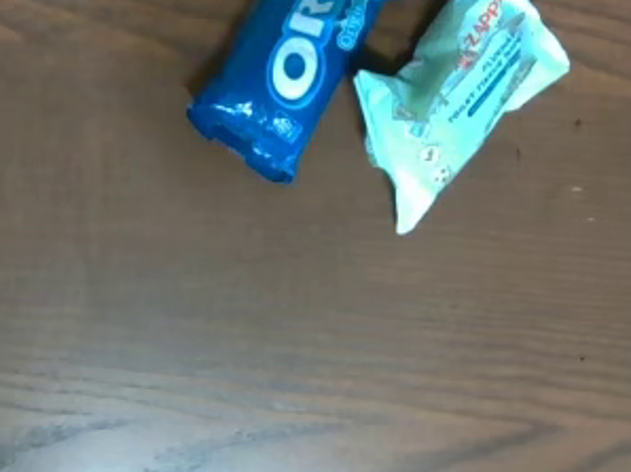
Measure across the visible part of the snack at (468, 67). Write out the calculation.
Physical span ≈ 10.5 cm
Edges: (372, 163), (530, 6)
Span in the image = sqrt((530 - 372)^2 + (163 - 6)^2) = 223 px
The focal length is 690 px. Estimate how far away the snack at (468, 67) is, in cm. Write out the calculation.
Depth = focal length * physical span / span in the image = 690 * 10.5 / 223 = 32.5 cm
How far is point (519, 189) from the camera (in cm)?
37.0
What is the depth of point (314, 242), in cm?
35.4
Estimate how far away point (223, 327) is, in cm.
34.8
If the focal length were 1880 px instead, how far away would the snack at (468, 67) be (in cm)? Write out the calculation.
Depth = focal length * physical span / span in the image = 1880 * 10.5 / 223 = 88.5 cm
